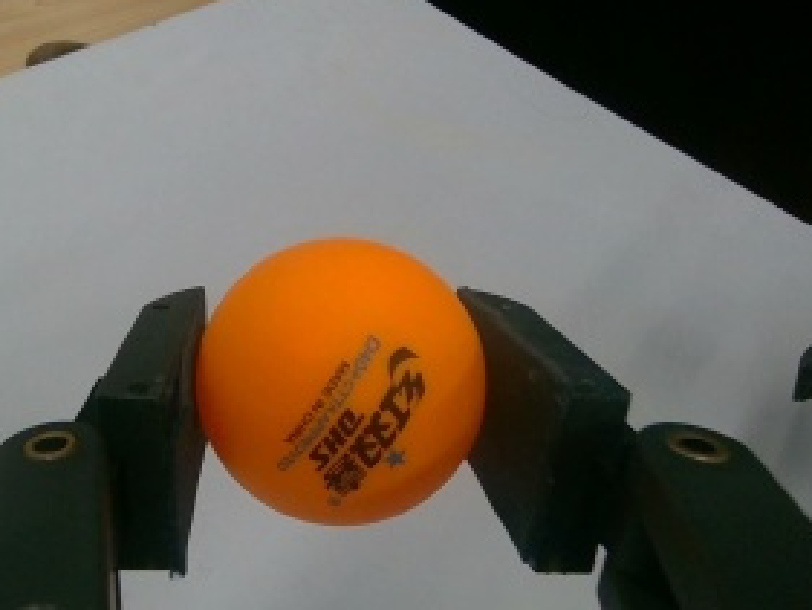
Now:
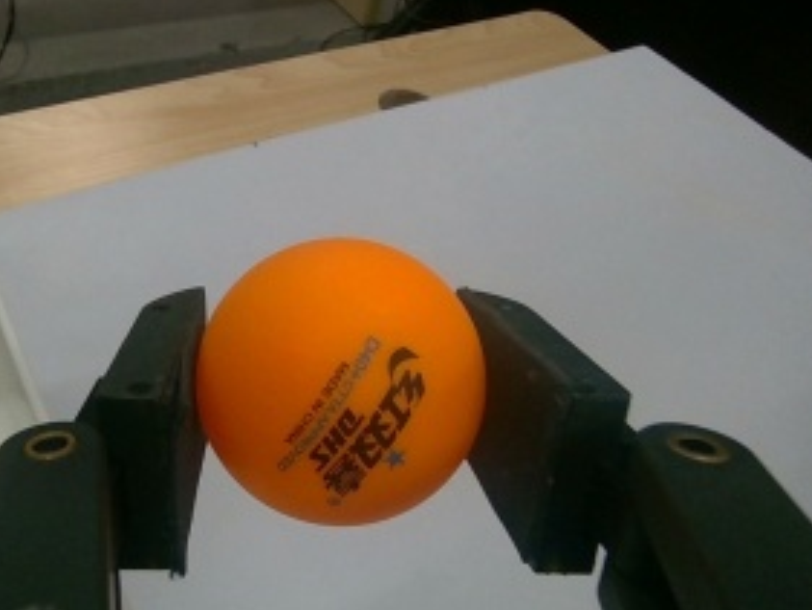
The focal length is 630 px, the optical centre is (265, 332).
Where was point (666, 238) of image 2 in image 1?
[374, 177]
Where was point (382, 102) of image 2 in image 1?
[31, 59]
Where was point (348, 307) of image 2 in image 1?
moved
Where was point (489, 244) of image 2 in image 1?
[151, 226]
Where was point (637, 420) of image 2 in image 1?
hidden
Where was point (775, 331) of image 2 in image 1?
[499, 265]
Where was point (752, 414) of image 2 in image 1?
hidden
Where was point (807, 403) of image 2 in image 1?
hidden
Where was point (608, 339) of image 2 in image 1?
hidden
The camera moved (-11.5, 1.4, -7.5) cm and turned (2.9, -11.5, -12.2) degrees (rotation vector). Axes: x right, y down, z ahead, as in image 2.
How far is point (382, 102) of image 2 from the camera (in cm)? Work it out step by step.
Match in image 1: (31, 59)
Lens distortion: small
With the camera's turn undone = (31, 59) rotated by (-2.9, 11.5, 12.2) degrees = (224, 79)
Disparity in x = 224 - 382 = -158 px
Pixels from centre = 224 - 265 = -41 px
Depth = (focal length * move right - pixels from centre * move ahead) / disparity = (630 * (-11.5) - (-41) * (-7.5)) / (-158) = (-7245 - 307.5) / (-158) = -7552.5 / (-158) = 47.8 cm
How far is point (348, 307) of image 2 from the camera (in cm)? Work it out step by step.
Match in image 1: it moved, so can't triangulate
Estimated depth ~ 8.4 cm
